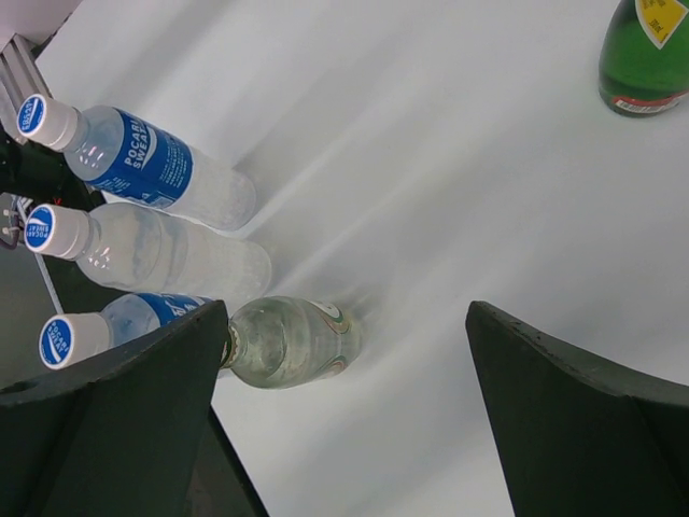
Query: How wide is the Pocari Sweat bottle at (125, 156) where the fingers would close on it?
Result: Around 6.0 cm
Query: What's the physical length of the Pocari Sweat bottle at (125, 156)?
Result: Around 20.7 cm
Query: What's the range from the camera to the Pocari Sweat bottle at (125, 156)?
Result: Around 29.9 cm
